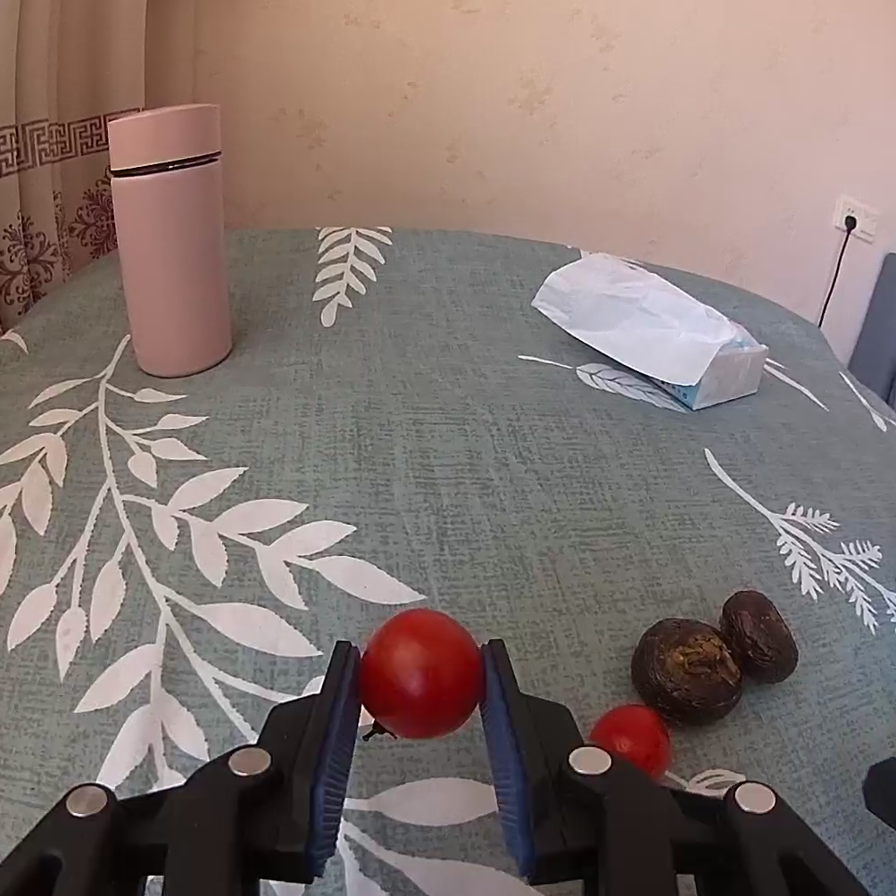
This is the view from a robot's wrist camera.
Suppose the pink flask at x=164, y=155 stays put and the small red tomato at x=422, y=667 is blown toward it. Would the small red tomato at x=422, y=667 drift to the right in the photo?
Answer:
no
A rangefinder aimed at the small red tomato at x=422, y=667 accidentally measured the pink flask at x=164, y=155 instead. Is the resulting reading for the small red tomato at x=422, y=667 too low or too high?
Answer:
too high
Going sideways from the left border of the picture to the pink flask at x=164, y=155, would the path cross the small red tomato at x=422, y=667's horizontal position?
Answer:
no
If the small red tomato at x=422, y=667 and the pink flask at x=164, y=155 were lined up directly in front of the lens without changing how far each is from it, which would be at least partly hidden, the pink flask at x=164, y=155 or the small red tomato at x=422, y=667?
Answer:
the pink flask
